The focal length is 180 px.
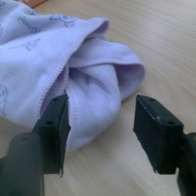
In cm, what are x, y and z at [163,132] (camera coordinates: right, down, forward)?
(2.6, 1.4, 7.3)

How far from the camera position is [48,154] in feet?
0.242

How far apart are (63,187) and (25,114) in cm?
7.3

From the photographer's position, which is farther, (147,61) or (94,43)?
(147,61)

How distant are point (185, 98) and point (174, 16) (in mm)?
158

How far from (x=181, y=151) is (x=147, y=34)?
0.223 meters

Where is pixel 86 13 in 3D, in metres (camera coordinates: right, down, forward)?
(-0.021, -0.156, 0.325)

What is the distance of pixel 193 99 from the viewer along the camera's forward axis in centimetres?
18.7

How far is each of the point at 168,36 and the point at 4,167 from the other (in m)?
0.260

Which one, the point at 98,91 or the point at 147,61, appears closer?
the point at 98,91

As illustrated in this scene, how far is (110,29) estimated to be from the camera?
0.281 m

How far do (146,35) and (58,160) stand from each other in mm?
236

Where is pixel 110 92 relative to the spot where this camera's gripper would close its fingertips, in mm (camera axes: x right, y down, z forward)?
(9, -11, 42)

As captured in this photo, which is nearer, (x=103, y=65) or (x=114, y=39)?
(x=103, y=65)

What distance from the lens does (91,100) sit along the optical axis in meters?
0.152

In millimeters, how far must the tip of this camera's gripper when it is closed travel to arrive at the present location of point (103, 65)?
55

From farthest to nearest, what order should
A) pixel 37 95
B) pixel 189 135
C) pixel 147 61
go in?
pixel 147 61 → pixel 37 95 → pixel 189 135

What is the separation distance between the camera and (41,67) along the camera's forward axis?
0.135m

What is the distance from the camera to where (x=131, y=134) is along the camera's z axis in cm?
17.2

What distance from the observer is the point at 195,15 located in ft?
0.894

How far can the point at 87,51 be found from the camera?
158 mm

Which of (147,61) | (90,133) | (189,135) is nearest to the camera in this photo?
(189,135)

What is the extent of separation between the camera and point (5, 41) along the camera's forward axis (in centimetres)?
16.5

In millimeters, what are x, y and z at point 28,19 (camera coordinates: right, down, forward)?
(-67, -76, 166)

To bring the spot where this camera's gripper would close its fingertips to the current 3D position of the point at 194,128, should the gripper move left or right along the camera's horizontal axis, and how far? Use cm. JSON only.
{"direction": "right", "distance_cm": 8.7}

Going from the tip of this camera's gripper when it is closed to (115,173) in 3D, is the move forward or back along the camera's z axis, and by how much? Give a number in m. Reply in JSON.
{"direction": "forward", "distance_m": 0.038}

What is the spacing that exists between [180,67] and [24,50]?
6.80 inches
